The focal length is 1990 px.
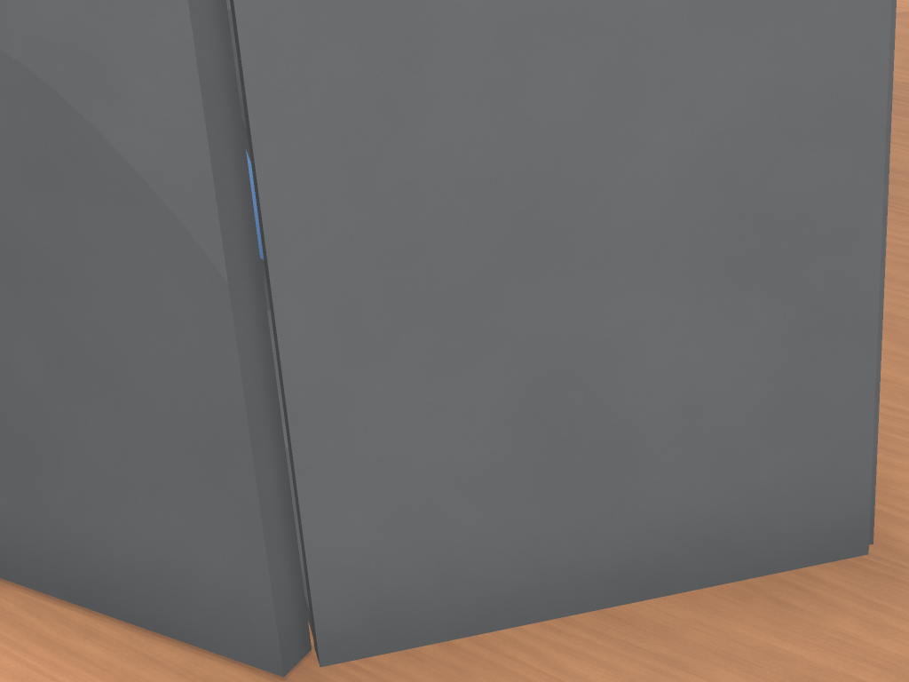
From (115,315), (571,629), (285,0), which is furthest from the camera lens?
(571,629)

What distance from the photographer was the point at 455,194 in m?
0.512

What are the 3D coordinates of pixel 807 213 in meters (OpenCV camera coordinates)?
(0.096, -0.034, 0.540)

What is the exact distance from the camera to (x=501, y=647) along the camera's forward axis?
0.576 meters

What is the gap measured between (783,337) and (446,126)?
121 millimetres

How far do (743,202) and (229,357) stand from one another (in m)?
0.143

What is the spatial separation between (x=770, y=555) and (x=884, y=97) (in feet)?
0.477

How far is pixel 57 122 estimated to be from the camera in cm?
50.9

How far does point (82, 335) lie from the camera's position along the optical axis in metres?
0.542

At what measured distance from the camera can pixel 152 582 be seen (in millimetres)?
578

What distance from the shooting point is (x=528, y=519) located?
0.566 meters

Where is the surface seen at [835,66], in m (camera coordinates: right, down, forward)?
(0.100, -0.072, 0.521)

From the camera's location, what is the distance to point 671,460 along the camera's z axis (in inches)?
22.37

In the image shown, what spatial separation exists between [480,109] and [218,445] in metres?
0.115

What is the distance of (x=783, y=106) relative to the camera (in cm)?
52.3

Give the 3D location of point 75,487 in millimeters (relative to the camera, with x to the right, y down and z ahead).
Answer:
(-110, 42, 576)

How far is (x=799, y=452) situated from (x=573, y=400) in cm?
7.4

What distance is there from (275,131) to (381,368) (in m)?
0.075

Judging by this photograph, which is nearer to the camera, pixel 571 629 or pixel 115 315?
pixel 115 315

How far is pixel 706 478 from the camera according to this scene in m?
0.574

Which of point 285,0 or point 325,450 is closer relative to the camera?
point 285,0

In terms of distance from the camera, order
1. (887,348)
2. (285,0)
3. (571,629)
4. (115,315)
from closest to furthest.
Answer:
(285,0) < (115,315) < (571,629) < (887,348)
